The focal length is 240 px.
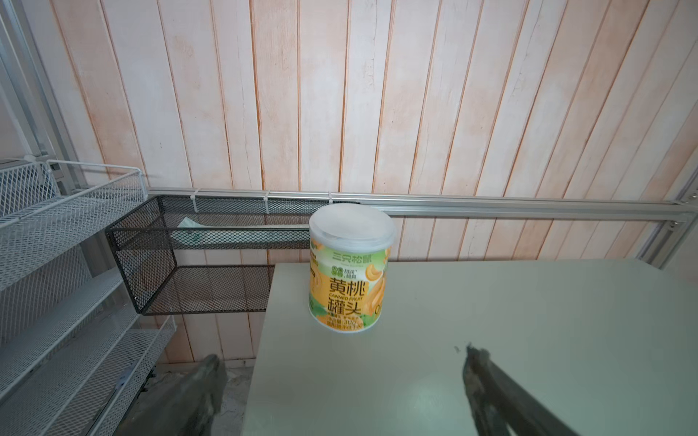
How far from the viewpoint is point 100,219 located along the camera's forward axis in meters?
0.31

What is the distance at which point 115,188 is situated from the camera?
1.259ft

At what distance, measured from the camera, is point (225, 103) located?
38.3cm

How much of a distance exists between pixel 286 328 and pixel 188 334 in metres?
0.47

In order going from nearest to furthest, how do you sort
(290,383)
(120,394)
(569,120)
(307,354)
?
(290,383) < (307,354) < (120,394) < (569,120)

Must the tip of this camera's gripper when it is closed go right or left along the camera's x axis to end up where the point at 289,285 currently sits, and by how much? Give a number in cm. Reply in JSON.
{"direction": "left", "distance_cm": 5.7}

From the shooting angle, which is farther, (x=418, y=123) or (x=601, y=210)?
(x=601, y=210)

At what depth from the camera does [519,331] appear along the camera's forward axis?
23.6 cm

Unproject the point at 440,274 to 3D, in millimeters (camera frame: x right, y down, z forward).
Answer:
(123, 58, 304)

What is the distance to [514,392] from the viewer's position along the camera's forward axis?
0.230 feet

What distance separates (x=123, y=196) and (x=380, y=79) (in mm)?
432

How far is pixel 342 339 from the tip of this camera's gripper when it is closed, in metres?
0.13

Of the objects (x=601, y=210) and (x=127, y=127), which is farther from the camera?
(x=601, y=210)

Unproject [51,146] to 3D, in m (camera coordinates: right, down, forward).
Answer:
(-0.405, -0.102, 0.340)

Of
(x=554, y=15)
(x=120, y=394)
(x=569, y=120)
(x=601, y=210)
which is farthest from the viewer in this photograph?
(x=601, y=210)

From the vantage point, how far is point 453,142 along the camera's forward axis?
459 mm

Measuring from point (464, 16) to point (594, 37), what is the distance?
235 millimetres

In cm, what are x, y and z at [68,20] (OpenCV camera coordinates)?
(-35.1, -24.7, 31.5)

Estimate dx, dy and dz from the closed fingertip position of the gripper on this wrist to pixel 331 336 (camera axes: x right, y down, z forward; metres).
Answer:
(-0.009, 0.041, 0.121)

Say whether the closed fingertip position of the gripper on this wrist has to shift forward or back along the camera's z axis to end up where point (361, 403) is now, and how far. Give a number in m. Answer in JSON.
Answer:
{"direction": "forward", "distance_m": 0.074}

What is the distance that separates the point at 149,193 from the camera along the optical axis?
0.39 metres

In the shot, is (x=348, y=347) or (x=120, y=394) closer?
(x=348, y=347)

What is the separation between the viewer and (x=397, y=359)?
0.660ft

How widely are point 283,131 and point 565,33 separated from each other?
49.3 cm

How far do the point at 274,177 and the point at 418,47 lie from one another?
12.27 inches

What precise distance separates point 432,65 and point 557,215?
38.1 cm

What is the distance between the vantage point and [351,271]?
0.19 m
